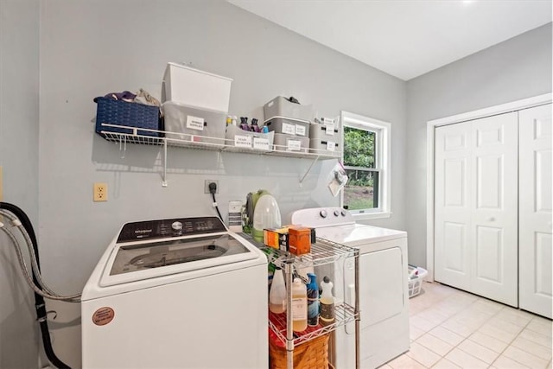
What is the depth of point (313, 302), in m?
1.20
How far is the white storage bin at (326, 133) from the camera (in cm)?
198.4
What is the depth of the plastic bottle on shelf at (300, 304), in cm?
115.5
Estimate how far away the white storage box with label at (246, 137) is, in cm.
160.9
